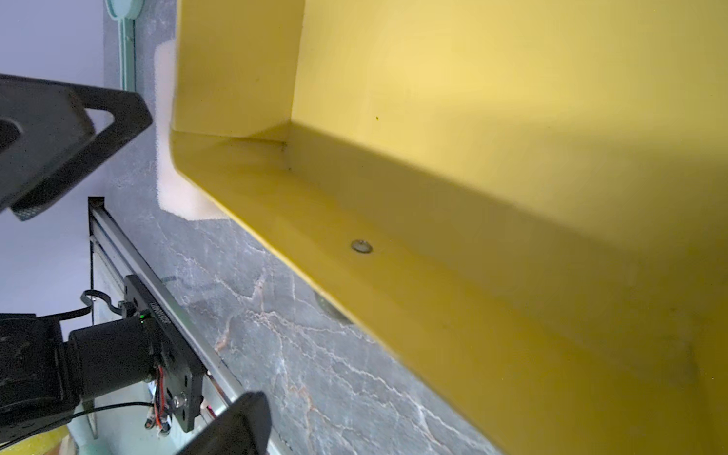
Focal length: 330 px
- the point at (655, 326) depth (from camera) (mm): 80
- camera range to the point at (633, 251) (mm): 82
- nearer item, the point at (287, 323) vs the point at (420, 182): point at (420, 182)
